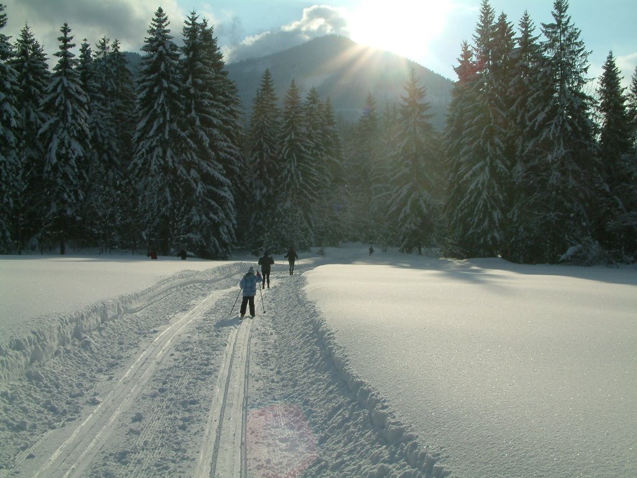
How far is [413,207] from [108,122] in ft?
87.5

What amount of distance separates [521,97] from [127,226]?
34.1 metres

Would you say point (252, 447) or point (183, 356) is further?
point (183, 356)

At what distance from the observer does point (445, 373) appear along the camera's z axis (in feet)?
19.5

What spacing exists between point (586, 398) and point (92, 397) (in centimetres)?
710

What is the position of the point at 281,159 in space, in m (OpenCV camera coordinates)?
(-3.90, -8.43, 42.12)

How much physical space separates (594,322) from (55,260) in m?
24.3

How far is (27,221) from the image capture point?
30.9m

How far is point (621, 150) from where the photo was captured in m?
27.1

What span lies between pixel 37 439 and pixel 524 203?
88.8 feet

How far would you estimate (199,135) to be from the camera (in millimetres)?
30578

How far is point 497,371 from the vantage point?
591cm

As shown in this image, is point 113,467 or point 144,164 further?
point 144,164

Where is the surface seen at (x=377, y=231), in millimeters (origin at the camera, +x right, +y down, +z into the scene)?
(7881, -1031, 53000)

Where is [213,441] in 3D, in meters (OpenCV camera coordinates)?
(-1.38, 2.67, 5.26)

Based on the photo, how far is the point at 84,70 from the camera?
33375 millimetres

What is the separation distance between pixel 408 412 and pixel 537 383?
1905 mm

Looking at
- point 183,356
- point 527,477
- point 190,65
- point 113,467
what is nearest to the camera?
point 527,477

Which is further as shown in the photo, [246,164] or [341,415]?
[246,164]

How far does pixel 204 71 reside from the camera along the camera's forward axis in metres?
32.3

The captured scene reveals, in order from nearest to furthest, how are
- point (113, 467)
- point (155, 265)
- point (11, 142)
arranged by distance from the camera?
1. point (113, 467)
2. point (155, 265)
3. point (11, 142)

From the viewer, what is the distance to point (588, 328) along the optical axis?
8.16 metres

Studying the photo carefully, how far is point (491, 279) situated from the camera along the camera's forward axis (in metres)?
17.7
